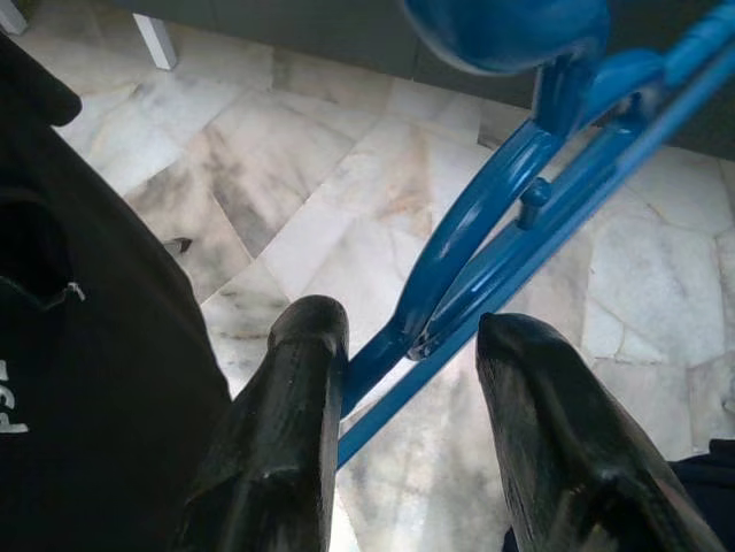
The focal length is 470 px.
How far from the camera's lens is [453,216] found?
0.091m

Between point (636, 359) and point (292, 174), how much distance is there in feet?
2.583

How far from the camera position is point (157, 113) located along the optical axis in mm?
1078

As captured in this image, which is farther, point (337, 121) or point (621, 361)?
point (337, 121)

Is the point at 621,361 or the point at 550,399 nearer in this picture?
the point at 550,399

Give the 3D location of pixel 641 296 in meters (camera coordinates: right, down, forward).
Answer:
(0.537, 0.038, 0.936)

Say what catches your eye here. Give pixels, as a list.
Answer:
- blue hanger (481,243)

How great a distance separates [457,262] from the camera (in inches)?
3.60

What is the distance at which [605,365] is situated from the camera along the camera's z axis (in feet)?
2.860

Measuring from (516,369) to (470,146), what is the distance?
1.064 m

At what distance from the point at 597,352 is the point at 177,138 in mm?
993

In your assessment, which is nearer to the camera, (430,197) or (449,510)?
(449,510)

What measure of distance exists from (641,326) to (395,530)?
60.0 centimetres

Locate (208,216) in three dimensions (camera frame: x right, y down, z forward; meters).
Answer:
(-0.345, -0.126, 0.973)

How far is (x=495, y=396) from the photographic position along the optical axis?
0.089m

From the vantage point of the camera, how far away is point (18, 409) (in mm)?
252

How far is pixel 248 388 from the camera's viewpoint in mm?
71

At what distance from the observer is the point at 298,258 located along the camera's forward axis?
93.9 cm
